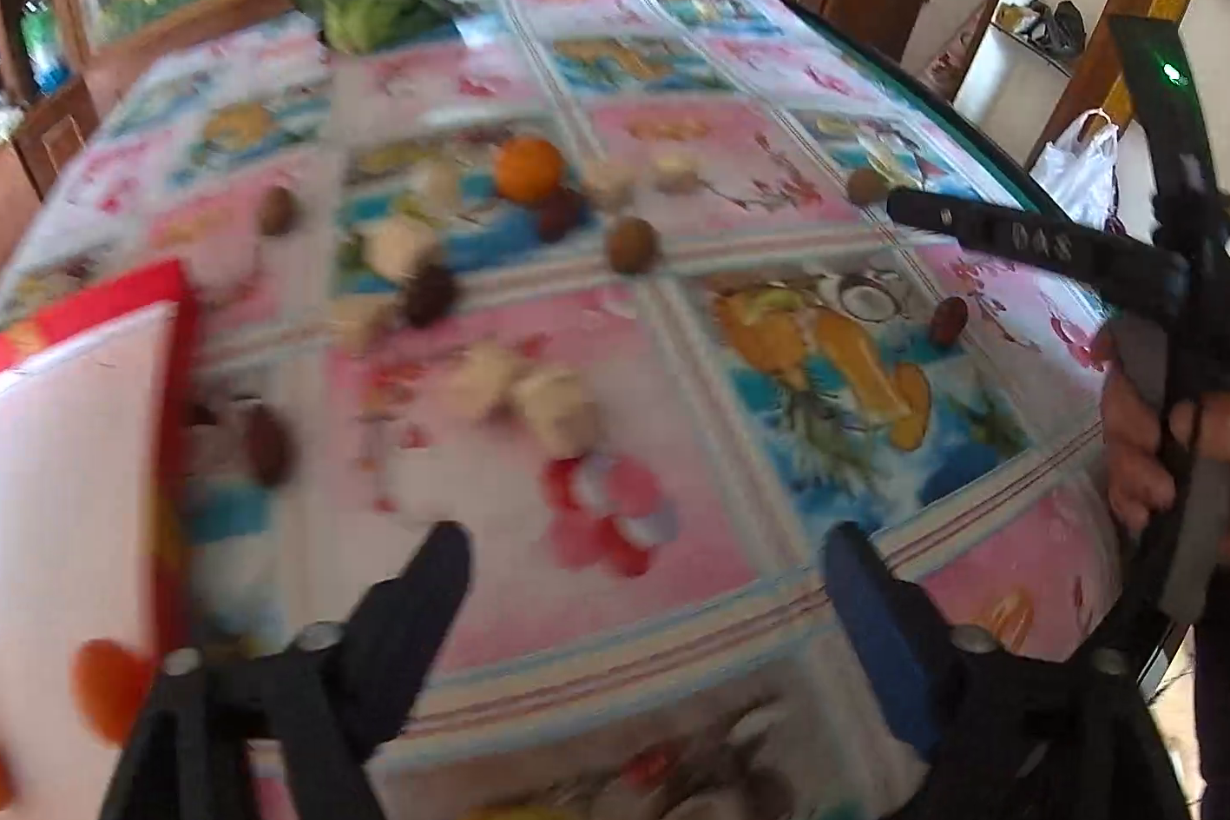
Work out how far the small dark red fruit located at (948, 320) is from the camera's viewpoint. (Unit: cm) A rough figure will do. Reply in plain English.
From the lens, the small dark red fruit located at (948, 320) is about 21 centimeters away.
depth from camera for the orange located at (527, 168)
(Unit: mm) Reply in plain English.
The distance from the camera to the orange located at (527, 168) is 215 millimeters.
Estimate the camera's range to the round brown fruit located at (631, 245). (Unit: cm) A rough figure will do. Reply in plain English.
From the viewpoint of this photo, the round brown fruit located at (631, 245) is 20 centimeters away.
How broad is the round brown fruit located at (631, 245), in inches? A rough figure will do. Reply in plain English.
The round brown fruit located at (631, 245) measures 1 inch across.
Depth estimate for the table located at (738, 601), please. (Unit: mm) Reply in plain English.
The table located at (738, 601) appears at a camera distance of 145 millimeters.
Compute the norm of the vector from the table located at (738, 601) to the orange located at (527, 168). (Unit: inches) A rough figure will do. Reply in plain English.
The distance from the table located at (738, 601) to the orange located at (527, 168) is 7 inches.
